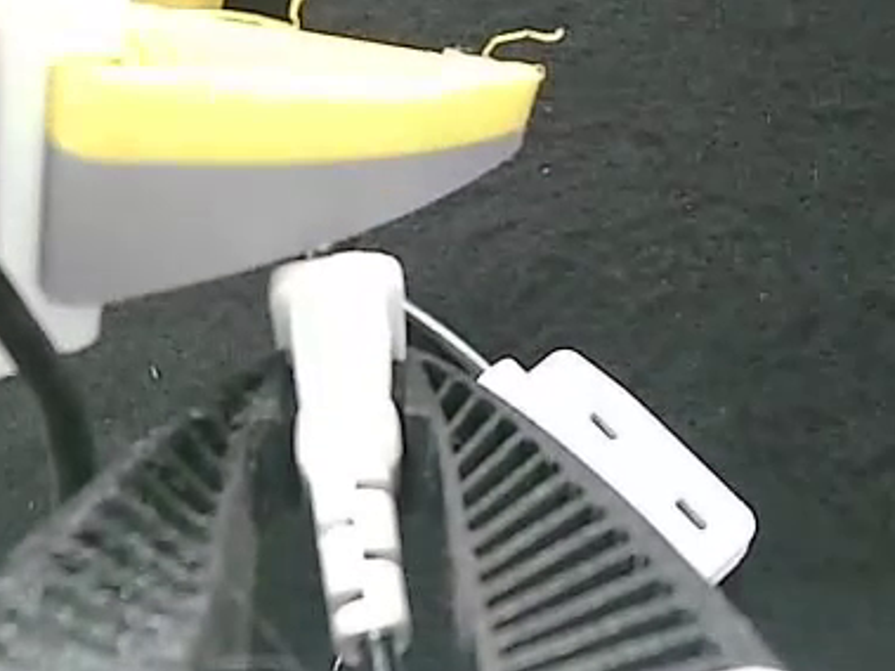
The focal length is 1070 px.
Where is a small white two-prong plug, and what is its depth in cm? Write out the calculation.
Pixel: (343, 454)
Edges: (330, 257), (395, 644)
Span in pixels = √((395 − 330)² + (644 − 257)²) = 392 px
True span ≈ 4.3 cm
Distance from the camera = focal length × true span ÷ span in pixels = 1070 × 4.3 ÷ 392 = 11.7 cm
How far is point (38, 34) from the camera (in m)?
0.100
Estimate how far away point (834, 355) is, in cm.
21.5
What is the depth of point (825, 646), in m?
0.188
